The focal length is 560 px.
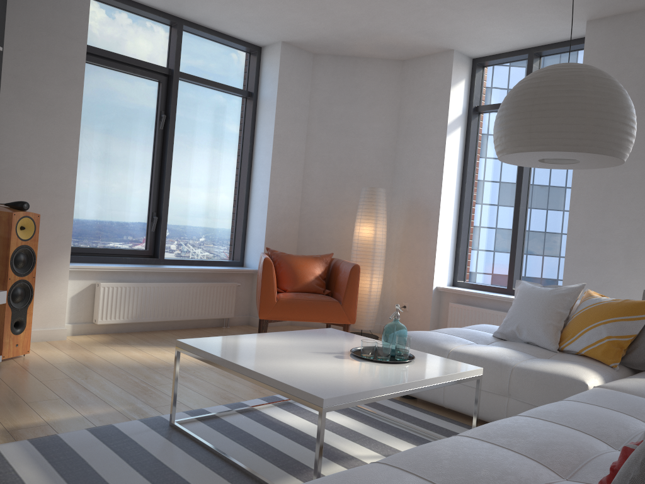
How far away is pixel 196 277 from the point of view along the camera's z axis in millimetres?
5507

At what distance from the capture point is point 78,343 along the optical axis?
4449 millimetres

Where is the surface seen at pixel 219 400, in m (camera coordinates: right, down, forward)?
(-0.61, 0.94, 3.32)

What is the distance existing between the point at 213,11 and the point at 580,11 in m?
3.17

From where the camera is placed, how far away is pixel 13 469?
2.20 m

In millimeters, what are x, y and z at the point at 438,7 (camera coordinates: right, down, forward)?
(971, -1955, 4667)

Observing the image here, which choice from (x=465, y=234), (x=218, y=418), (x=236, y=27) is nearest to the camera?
(x=218, y=418)

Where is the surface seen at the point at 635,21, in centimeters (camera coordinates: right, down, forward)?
(247, -174, 440)

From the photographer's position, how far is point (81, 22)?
14.6ft

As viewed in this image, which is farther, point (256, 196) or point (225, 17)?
point (256, 196)

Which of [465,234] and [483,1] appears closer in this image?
[483,1]

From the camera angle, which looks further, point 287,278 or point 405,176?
point 405,176

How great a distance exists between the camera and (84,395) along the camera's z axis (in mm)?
3203

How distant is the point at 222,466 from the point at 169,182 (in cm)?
358

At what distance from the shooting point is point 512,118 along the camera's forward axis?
243 cm

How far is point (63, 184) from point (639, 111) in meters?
4.57

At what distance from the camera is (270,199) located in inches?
231

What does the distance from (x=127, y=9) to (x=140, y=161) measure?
54.4 inches

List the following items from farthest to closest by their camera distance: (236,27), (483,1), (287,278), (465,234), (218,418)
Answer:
(465,234) → (236,27) → (287,278) → (483,1) → (218,418)

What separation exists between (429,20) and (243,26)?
1.81 m

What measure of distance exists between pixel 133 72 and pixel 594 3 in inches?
156

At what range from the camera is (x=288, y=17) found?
5.17 metres

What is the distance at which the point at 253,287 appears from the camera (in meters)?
5.96
